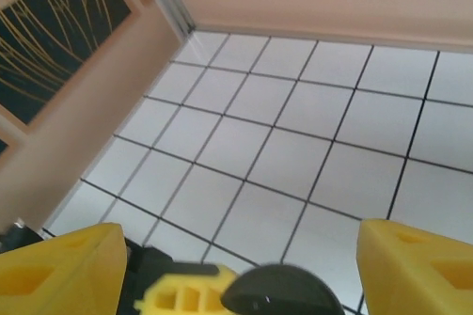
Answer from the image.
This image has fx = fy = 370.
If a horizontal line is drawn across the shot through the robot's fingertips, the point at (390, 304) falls below it.
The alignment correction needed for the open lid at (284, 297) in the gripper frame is 0.017 metres right and 0.050 metres down.
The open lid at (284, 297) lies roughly 0.057 metres from the fingertips.
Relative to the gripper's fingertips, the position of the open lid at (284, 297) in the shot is lower.
